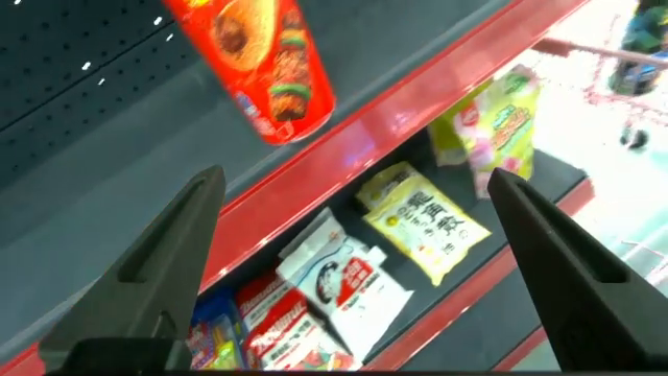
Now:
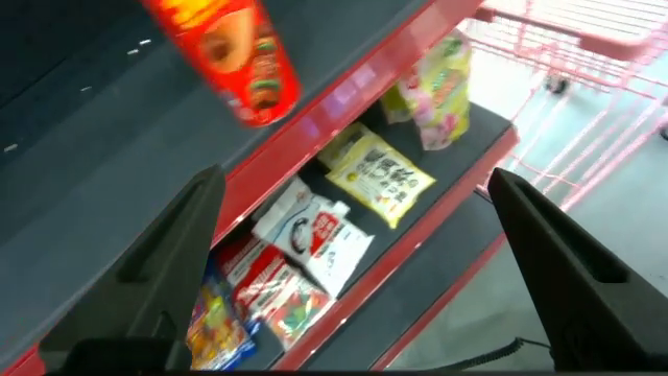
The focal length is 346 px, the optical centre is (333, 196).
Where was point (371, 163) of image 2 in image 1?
[415, 207]
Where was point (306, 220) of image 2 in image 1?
[336, 265]
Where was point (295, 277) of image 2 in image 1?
[317, 330]
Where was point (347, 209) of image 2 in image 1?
[383, 257]
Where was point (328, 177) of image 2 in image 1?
[365, 218]
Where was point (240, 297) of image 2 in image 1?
[253, 344]
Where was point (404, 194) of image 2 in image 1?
[452, 246]
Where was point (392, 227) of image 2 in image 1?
[436, 283]
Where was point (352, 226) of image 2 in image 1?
[388, 277]
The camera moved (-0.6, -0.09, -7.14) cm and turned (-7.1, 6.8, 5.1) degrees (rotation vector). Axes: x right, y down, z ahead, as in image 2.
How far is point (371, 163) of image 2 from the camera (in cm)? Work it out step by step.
Same point in image 1: (415, 207)
Lens distortion: small
Corrected for the turn = (415, 207) rotated by (7.1, -6.8, -5.1) degrees = (372, 159)
Parallax in y = 159 - 163 = -4 px, too small to triangulate
Depth: about 73.2 cm
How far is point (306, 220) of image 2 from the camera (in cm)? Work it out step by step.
Same point in image 1: (336, 265)
Lens distortion: small
Corrected for the turn = (336, 265) rotated by (7.1, -6.8, -5.1) degrees = (299, 223)
Parallax in x = 299 - 306 = -7 px, too small to triangulate
Depth: about 69.1 cm
